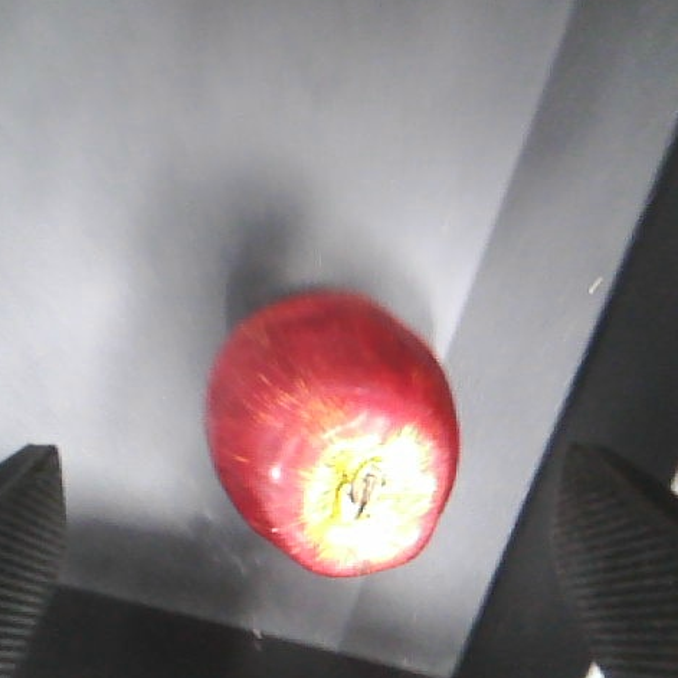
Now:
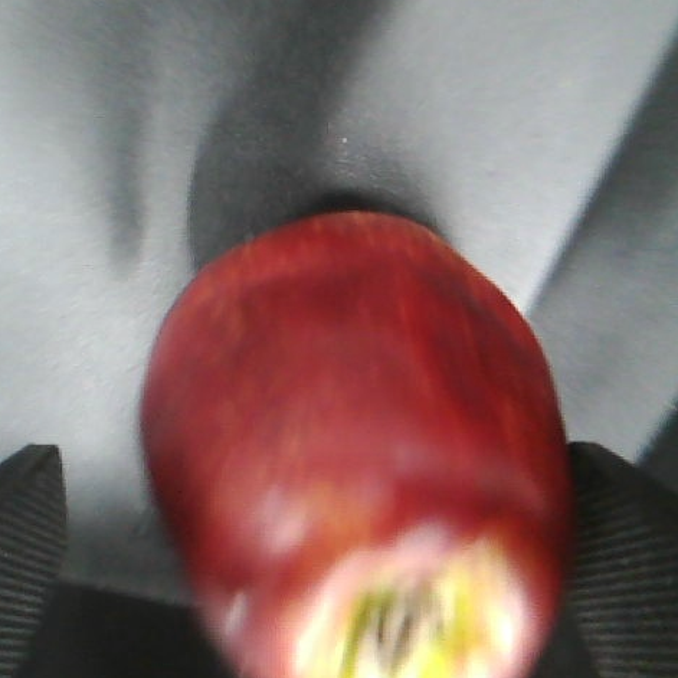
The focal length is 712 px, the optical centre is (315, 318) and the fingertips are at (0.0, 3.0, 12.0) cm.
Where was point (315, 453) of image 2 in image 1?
[311, 390]
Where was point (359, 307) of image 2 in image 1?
[332, 324]
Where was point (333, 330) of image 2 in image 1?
[319, 335]
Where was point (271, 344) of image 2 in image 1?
[285, 345]
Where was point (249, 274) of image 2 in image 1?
[269, 319]
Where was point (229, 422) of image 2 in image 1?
[263, 383]
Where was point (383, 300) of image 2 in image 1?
[345, 321]
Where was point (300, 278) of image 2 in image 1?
[298, 317]
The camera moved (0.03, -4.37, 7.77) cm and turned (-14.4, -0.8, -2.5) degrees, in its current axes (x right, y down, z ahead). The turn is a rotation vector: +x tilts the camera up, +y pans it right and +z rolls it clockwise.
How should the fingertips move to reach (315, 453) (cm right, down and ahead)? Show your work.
Same point in image 1: (311, 390)
Lens distortion: small
With the camera's turn undone = (311, 390) rotated by (14.4, 0.8, 2.5) degrees = (322, 210)
Shift in y = 210 − 453 = -243 px
Pixels from centre = 210 − 318 = -108 px
Depth = (focal length × move down − pixels from centre × move ahead) ÷ shift = (712 × (-4.37) − (-108) × 7.77) ÷ (-243) = (-3111.44 − (-839.16)) ÷ (-243) = -2272.28 ÷ (-243) = 9.4 cm
Right of the camera = (x − centre x) × depth ÷ focal length = (315 − 315) × 9.4 ÷ 712 = 0.0 cm
Down from the camera = (y − centre y) × depth ÷ focal length = (453 − 318) × 9.4 ÷ 712 = 1.8 cm
Offset = (right, down, depth) − fingertips = (0.0, 1.8, 9.4) − (0.0, 3.0, 12.0) = (0.0, -1.2, -2.6) cm
Between the fingers? no
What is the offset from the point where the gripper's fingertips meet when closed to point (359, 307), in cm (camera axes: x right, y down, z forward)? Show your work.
Same point in image 1: (332, 324)
Lens distortion: small
With the camera's turn undone = (332, 324) rotated by (14.4, 0.8, 2.5) degrees = (346, 143)
Shift in y = 143 − 307 = -164 px
Pixels from centre = 143 − 318 = -175 px
Depth = (focal length × move down − pixels from centre × move ahead) ÷ shift = (712 × (-4.37) − (-175) × 7.77) ÷ (-164) = (-3111.44 − (-1359.75)) ÷ (-164) = -1751.69 ÷ (-164) = 10.7 cm
Right of the camera = (x − centre x) × depth ÷ focal length = (359 − 315) × 10.7 ÷ 712 = 0.7 cm
Down from the camera = (y − centre y) × depth ÷ focal length = (307 − 318) × 10.7 ÷ 712 = -0.2 cm
Offset = (right, down, depth) − fingertips = (0.7, -0.2, 10.7) − (0.0, 3.0, 12.0) = (0.7, -3.2, -1.3) cm
Between the fingers? no
